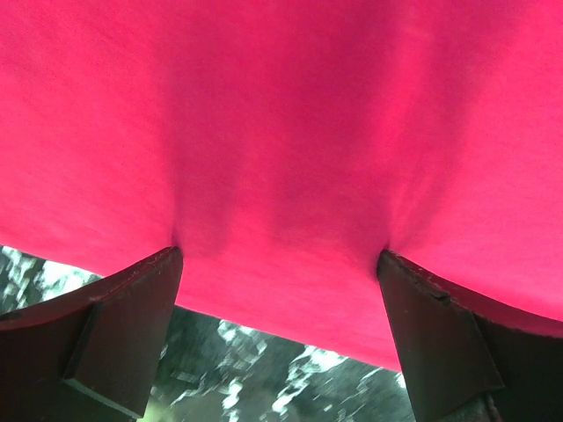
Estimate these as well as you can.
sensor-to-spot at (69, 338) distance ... 72 mm
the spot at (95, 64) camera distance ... 110 mm
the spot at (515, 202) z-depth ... 129 mm
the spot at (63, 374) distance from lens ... 70 mm
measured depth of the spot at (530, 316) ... 82 mm
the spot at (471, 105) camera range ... 110 mm
